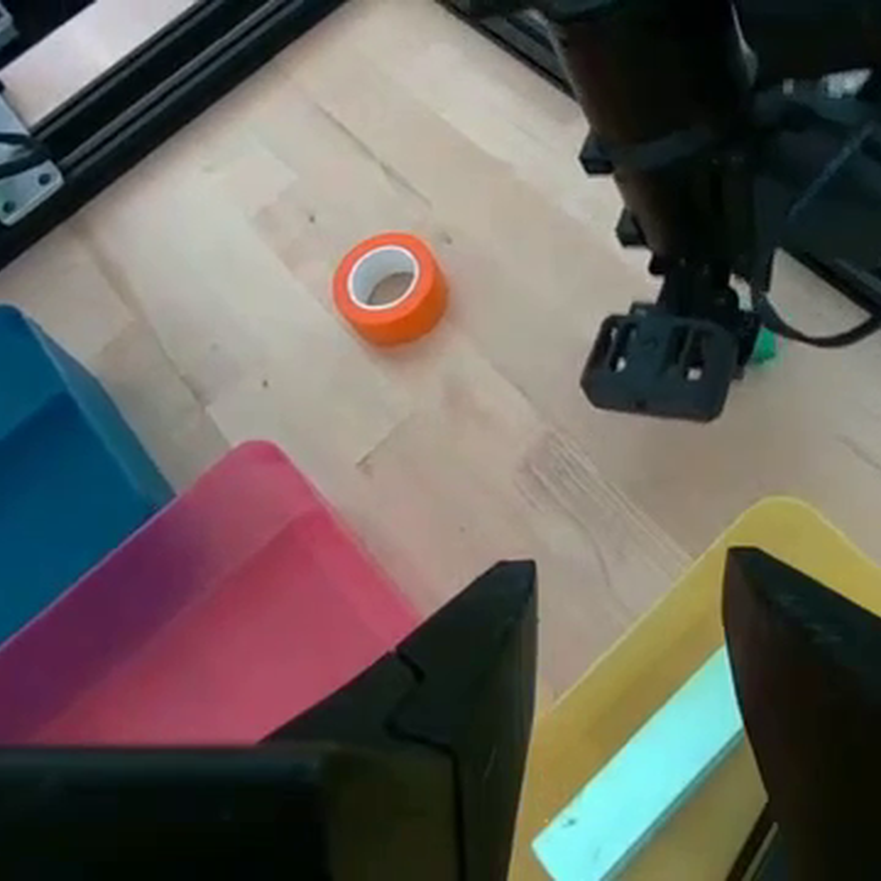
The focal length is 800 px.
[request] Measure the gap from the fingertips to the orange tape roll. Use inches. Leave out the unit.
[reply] 15.3
